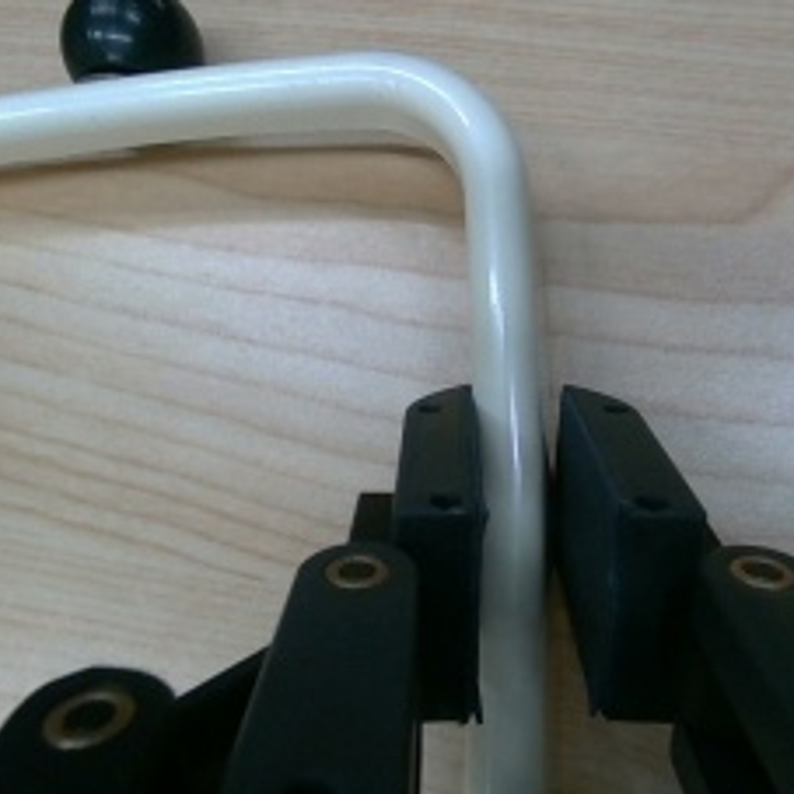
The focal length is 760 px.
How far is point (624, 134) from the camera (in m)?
0.133
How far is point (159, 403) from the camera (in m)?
0.131
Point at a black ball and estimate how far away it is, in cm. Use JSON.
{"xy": [124, 36], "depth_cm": 11.7}
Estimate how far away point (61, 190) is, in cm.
15.0
